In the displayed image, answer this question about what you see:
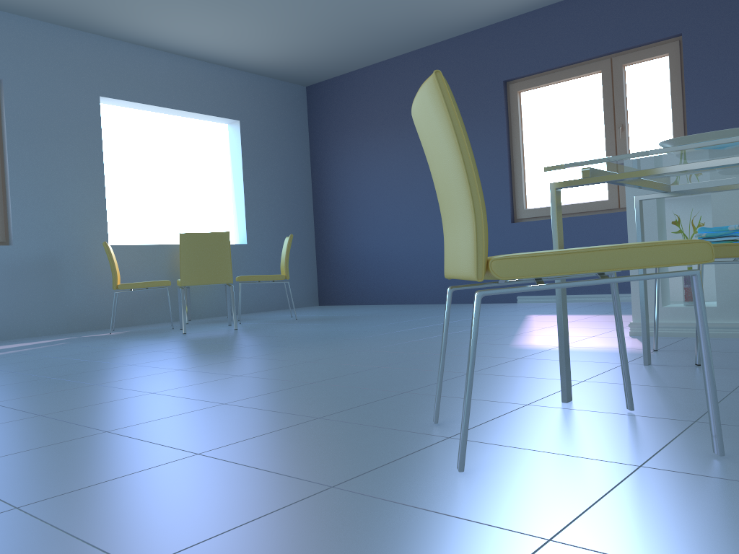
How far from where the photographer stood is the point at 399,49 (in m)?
6.23

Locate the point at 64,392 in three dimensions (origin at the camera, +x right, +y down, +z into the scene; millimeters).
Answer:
(-1056, 401, 2217)

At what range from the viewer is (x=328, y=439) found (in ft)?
4.54

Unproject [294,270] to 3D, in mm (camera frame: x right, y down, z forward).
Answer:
(-830, -67, 7041)

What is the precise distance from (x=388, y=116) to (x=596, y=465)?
5.77 meters

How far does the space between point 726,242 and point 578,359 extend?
24.4 inches

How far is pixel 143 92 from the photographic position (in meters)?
5.74

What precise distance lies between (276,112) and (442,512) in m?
6.46

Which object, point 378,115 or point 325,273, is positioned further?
point 325,273

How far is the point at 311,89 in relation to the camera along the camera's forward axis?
7.23 meters

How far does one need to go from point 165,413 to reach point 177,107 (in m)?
4.85

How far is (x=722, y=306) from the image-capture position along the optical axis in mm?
2642

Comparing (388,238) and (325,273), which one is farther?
(325,273)

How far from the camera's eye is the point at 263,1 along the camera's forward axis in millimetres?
4965

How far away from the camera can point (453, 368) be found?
2.26m

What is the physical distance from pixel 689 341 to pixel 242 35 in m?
4.57

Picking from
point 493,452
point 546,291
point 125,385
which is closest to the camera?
point 493,452

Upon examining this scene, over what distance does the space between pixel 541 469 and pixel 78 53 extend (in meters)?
5.46

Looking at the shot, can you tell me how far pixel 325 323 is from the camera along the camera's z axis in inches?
182

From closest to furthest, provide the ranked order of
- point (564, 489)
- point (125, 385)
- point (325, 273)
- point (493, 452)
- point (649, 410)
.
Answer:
1. point (564, 489)
2. point (493, 452)
3. point (649, 410)
4. point (125, 385)
5. point (325, 273)

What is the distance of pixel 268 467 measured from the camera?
121 cm

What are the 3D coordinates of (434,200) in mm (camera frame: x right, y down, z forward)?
(633, -738, 6205)

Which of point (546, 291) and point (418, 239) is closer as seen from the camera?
point (546, 291)
